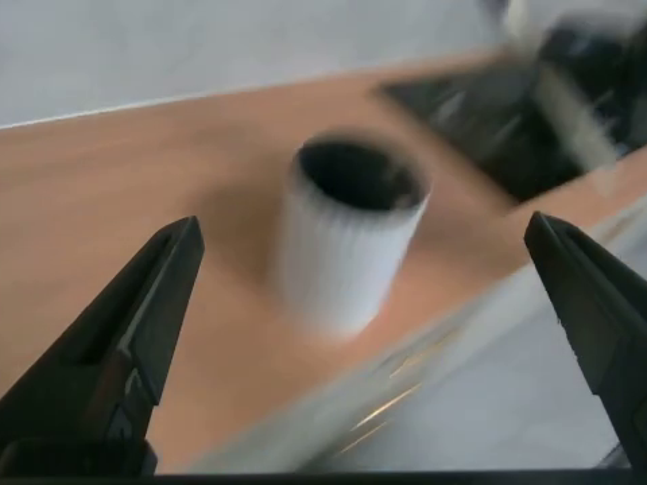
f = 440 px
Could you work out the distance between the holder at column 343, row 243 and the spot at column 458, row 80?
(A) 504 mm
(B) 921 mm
B
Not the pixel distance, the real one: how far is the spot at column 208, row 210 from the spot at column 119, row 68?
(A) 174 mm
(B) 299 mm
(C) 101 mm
B
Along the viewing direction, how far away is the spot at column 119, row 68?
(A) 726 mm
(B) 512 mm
A
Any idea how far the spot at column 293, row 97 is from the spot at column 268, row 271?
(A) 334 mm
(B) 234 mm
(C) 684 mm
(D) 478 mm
D
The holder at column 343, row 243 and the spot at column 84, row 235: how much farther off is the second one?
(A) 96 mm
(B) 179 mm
B
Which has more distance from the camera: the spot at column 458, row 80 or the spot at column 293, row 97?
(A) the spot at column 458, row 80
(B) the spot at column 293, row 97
A
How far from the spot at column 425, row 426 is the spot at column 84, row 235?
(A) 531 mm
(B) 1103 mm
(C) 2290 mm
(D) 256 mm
B
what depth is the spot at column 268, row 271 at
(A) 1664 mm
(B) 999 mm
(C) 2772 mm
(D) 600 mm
D
